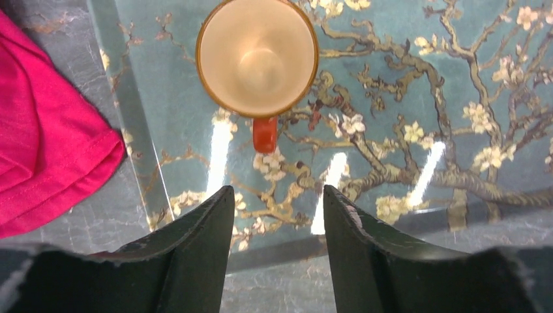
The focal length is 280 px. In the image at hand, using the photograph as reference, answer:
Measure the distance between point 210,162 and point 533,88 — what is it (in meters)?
0.247

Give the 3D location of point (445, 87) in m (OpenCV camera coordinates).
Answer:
(0.120, -0.051, 0.206)

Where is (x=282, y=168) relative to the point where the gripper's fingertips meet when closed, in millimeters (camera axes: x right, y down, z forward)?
(3, -10, 62)

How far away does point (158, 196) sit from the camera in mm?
207

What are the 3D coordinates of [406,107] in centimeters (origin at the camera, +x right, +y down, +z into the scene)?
(9.2, -3.6, 20.7)

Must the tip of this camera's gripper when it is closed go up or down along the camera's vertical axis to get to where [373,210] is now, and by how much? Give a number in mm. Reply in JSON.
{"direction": "down", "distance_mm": 23}

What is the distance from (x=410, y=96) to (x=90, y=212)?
10.11 inches

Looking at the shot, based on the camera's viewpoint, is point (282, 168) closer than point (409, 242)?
No

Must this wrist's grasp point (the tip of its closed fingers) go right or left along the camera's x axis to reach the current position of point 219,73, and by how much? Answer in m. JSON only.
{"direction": "left", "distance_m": 0.030}

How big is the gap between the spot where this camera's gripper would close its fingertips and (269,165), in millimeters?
63

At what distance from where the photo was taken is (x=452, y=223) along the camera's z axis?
223 mm

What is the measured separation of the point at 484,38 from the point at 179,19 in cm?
21.8

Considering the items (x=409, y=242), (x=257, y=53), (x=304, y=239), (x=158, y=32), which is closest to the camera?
(x=409, y=242)

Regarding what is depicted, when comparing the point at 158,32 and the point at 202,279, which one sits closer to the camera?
the point at 202,279

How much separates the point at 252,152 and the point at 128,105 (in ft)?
0.300

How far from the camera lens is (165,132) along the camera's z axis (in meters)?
0.206

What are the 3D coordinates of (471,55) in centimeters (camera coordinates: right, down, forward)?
(13.8, -7.4, 20.3)

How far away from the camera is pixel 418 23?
0.199m

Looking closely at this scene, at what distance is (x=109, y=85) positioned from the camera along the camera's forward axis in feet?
0.610

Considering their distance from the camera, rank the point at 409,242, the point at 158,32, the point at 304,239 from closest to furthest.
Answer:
the point at 409,242 → the point at 158,32 → the point at 304,239

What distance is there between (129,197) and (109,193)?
0.015m

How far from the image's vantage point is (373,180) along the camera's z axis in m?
0.215

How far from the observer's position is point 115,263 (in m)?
0.042

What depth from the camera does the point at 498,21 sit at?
201 mm

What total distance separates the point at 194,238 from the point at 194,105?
0.141 meters

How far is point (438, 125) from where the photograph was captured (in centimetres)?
21.0
